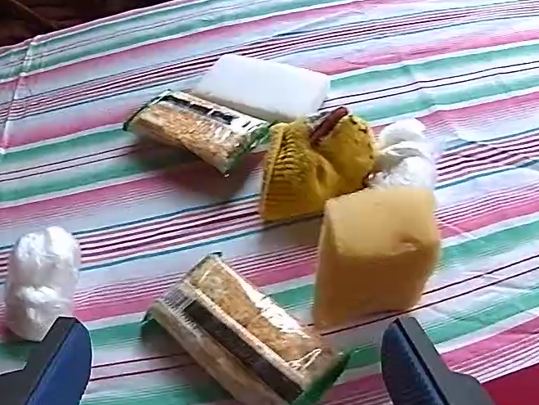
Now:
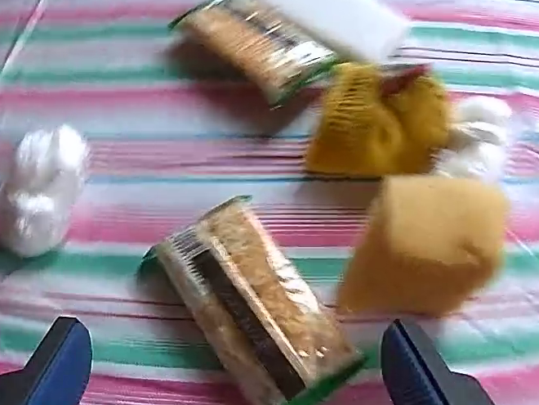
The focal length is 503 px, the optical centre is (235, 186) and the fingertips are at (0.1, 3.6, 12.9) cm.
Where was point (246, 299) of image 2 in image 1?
[235, 331]
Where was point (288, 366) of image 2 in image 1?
[283, 376]
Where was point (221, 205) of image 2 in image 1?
[199, 263]
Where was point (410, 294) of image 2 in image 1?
[371, 293]
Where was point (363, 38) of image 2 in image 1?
[291, 102]
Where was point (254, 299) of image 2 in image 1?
[242, 330]
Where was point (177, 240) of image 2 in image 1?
[167, 299]
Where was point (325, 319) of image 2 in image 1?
[307, 334]
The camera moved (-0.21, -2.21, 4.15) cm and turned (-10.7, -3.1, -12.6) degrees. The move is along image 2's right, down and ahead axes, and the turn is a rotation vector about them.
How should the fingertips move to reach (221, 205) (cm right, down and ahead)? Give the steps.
Same point in image 1: (199, 263)
Lens distortion: small
With the camera's turn undone = (199, 263) rotated by (10.7, 3.1, 12.6) degrees = (221, 163)
Disparity in y = 163 - 205 = -42 px
Pixels from centre = 163 - 186 = -23 px
Depth = (focal length · move down - pixels from centre · move ahead) / disparity = (503 · (-2.21) - (-23) · 4.15) / (-42) = (-1111.63 - (-95.45)) / (-42) = -1016.18 / (-42) = 24.2 cm
Right of the camera = (x - centre x) · depth / focal length = (221 - 235) · 24.2 / 503 = -0.7 cm
Down from the camera = (y - centre y) · depth / focal length = (205 - 186) · 24.2 / 503 = 0.9 cm
From the fingertips = (right, down, depth) - fingertips = (-0.7, 0.9, 24.2) - (0.1, 3.6, 12.9) = (-0.8, -2.7, 11.3) cm
Between the fingers? no
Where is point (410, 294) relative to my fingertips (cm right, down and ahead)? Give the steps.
Same point in image 1: (371, 293)
Lens distortion: large, but it mostly cancels out here
With the camera's turn undone = (371, 293) rotated by (10.7, 3.1, 12.6) degrees = (380, 229)
Disparity in y = 229 - 294 = -65 px
Pixels from centre = 229 - 186 = 43 px
Depth = (focal length · move down - pixels from centre · move ahead) / disparity = (503 · (-2.21) - 43 · 4.15) / (-65) = (-1111.63 - 178.45) / (-65) = -1290.08 / (-65) = 19.8 cm
Right of the camera ≈ 7.3 cm
Down from the camera ≈ 4.5 cm
From the fingertips = (right, down, depth) - fingertips = (7.3, 4.5, 19.8) - (0.1, 3.6, 12.9) = (7.2, 0.9, 6.9) cm
Between the fingers? no
